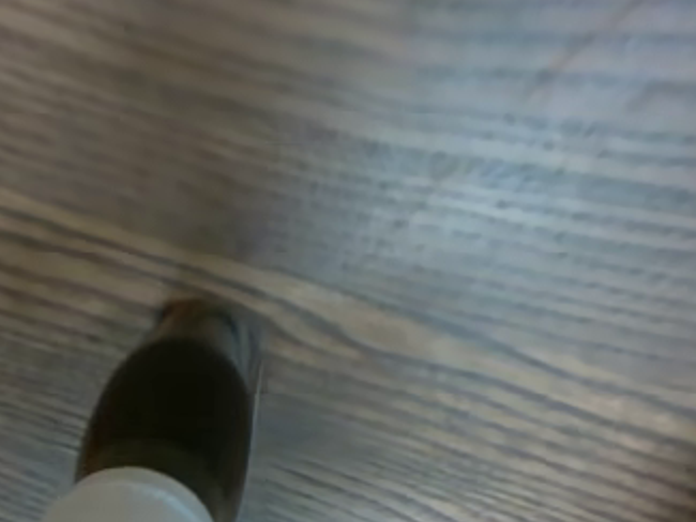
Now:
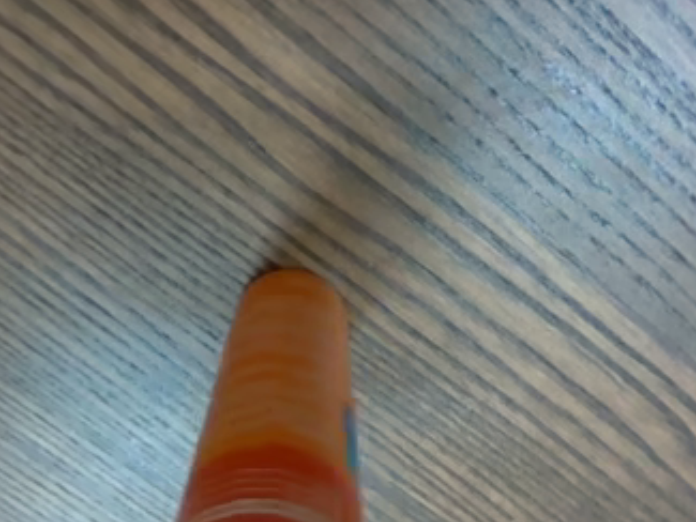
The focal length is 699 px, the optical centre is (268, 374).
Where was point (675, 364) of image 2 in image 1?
[197, 256]
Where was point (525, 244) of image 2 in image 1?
[30, 207]
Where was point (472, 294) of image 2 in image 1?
[15, 261]
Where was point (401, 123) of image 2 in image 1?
out of view
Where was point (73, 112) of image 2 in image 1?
out of view
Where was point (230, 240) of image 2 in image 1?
out of view
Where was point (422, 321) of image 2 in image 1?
out of view
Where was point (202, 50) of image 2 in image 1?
out of view
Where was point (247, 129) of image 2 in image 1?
out of view
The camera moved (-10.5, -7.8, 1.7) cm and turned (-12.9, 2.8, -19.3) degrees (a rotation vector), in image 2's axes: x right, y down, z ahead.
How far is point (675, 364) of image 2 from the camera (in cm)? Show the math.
Match in image 1: (197, 256)
Lens distortion: small
Corrected for the turn = (197, 256) rotated by (12.9, -2.8, 19.3) degrees = (231, 62)
Parallax in x = 231 - 675 = -444 px
Pixels from centre = 231 - 268 = -37 px
Depth = (focal length · move right - pixels from centre · move ahead) / parallax = (699 · (-10.5) - (-37) · 1.7) / (-444) = (-7339.5 - (-62.9)) / (-444) = -7276.6 / (-444) = 16.4 cm
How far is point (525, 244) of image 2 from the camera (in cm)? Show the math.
Match in image 1: (30, 207)
Lens distortion: small
Corrected for the turn = (30, 207) rotated by (12.9, -2.8, 19.3) degrees = (71, -61)
Parallax in x = 71 - 525 = -454 px
Pixels from centre = 71 - 268 = -197 px
Depth = (focal length · move right - pixels from centre · move ahead) / parallax = (699 · (-10.5) - (-197) · 1.7) / (-454) = (-7339.5 - (-334.9)) / (-454) = -7004.6 / (-454) = 15.4 cm
